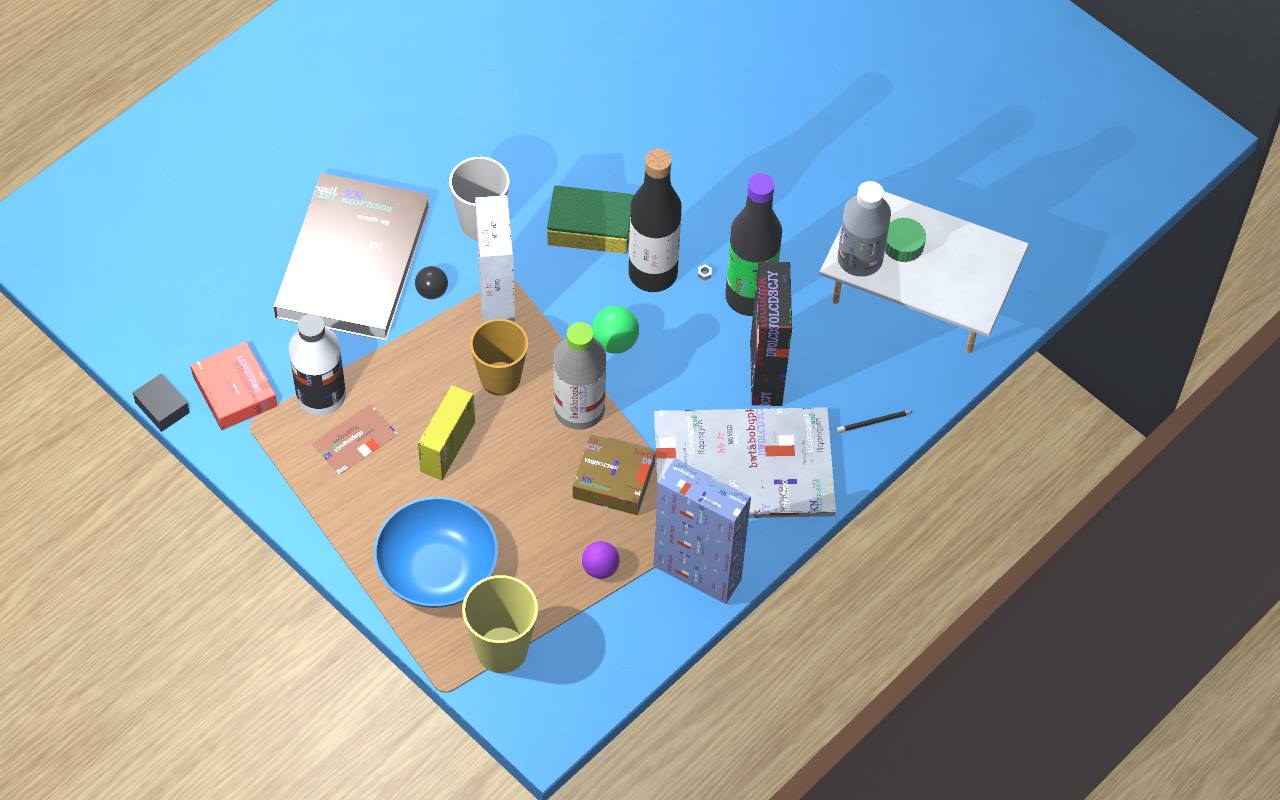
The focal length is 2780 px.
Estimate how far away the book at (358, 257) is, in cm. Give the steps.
True span ~ 14.2 cm
Edges: (298, 238), (407, 274)
Apparent span = sqrt((407 - 298)**2 + (274 - 238)**2) = 115 px
Depth = focal length * true span / apparent span = 2780 * 14.2 / 115 = 343.3 cm
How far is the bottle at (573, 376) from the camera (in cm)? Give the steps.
True span ~ 5.8 cm
Edges: (554, 376), (605, 376)
Apparent span = 605 - 554 = 51 px
Depth = focal length * true span / apparent span = 2780 * 5.8 / 51 = 316.2 cm
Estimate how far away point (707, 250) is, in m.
3.396
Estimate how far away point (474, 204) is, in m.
3.314
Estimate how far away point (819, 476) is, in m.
3.219
